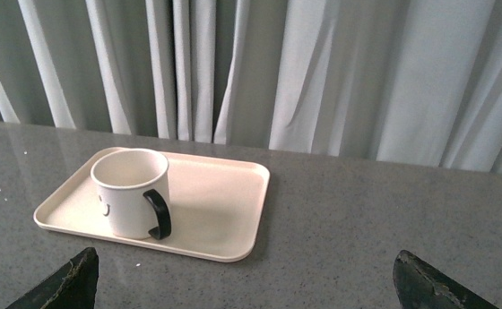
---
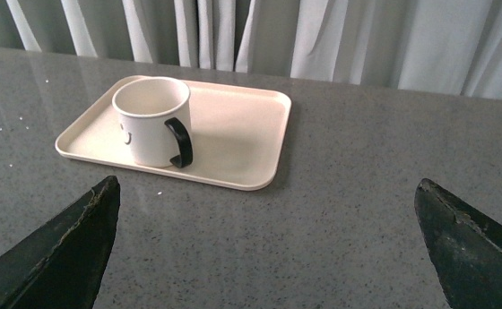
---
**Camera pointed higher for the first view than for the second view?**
yes

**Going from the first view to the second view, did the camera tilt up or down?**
down

